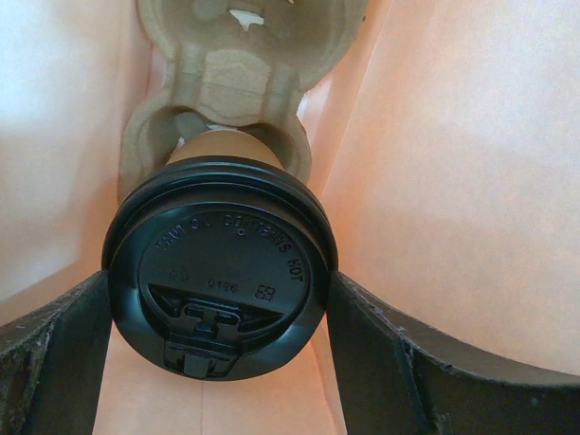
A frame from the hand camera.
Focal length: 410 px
Set the gripper width for the black lid at (219, 244): how wide is it?
A: 3.7 centimeters
B: 0.8 centimeters
C: 7.6 centimeters
D: 1.8 centimeters
C
